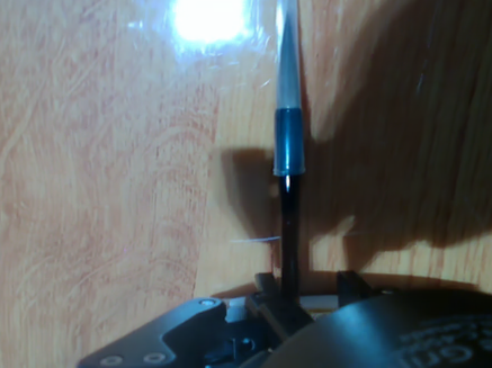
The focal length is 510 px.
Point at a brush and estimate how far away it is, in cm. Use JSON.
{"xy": [288, 142], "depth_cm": 19.5}
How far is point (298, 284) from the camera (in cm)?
22.9
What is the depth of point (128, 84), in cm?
21.7
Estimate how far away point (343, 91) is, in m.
0.207
